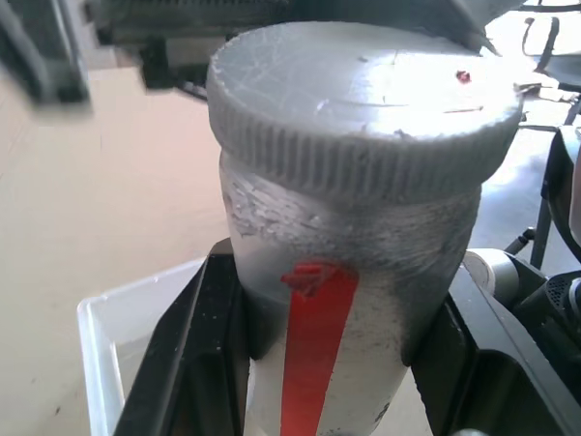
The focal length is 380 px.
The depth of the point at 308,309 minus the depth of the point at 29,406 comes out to -0.161m.
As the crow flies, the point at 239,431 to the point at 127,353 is 0.201m.
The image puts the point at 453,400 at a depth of 0.068m.
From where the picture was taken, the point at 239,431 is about 0.073m away.
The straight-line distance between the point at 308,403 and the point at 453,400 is 0.029m.
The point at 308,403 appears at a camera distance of 0.081m.
